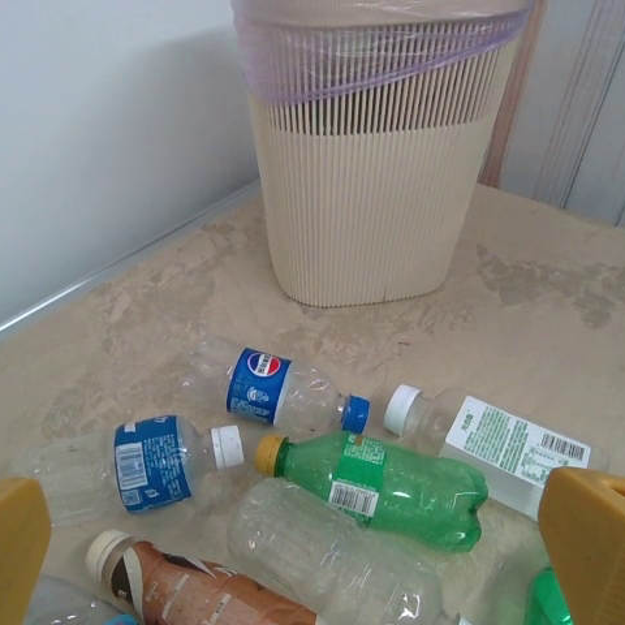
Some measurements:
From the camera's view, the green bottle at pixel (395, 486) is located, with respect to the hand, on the right.
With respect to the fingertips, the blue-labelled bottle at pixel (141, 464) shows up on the left side of the frame.
